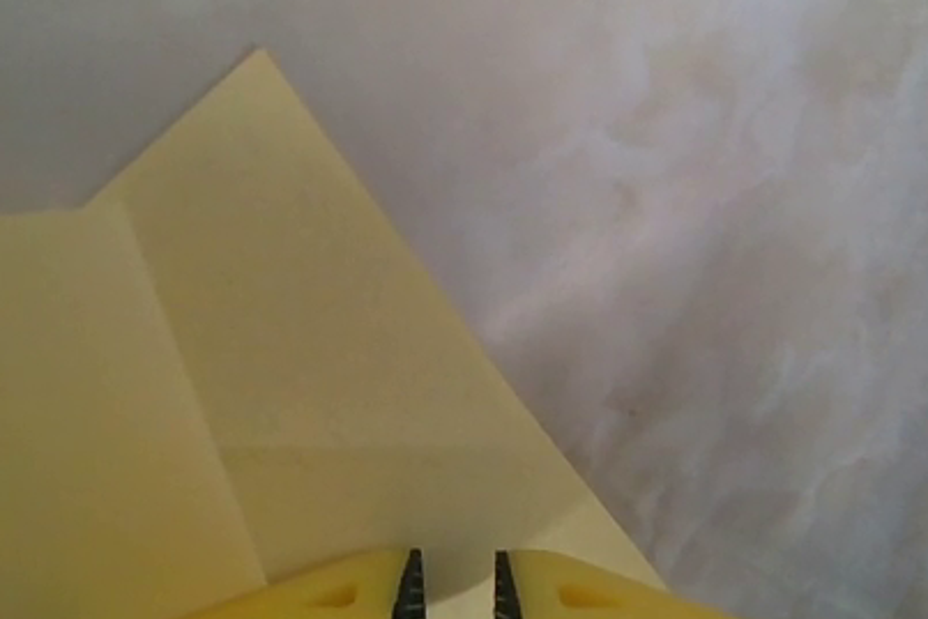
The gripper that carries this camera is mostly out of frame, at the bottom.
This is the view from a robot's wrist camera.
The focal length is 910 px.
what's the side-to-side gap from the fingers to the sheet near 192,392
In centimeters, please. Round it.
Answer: 2 to the left
